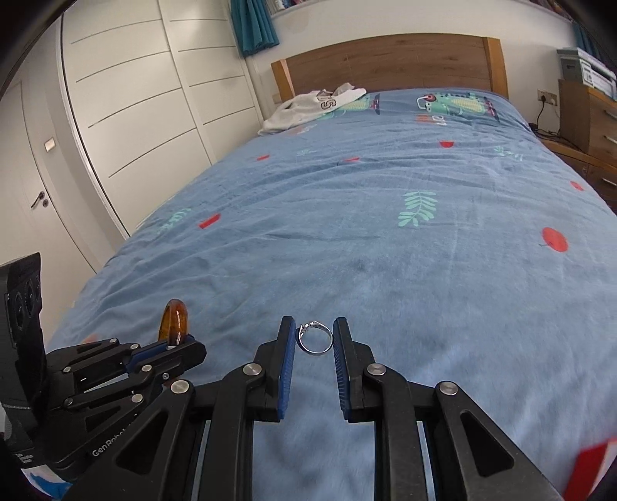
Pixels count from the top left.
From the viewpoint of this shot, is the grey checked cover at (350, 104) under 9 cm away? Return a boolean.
The camera can't see the grey checked cover from here.

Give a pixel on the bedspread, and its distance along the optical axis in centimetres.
(424, 289), 19 cm

